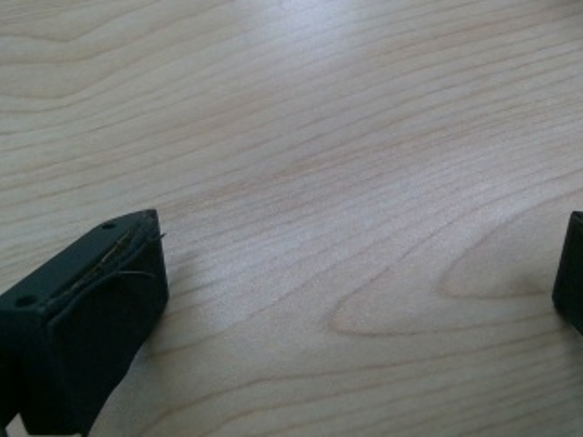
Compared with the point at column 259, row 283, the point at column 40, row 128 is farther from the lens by 0.024 m.
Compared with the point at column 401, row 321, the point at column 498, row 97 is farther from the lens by 0.025 m.
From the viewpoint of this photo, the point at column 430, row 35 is 0.128 m away.
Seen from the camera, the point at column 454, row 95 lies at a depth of 0.117 m.
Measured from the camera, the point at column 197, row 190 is 0.109 m away.
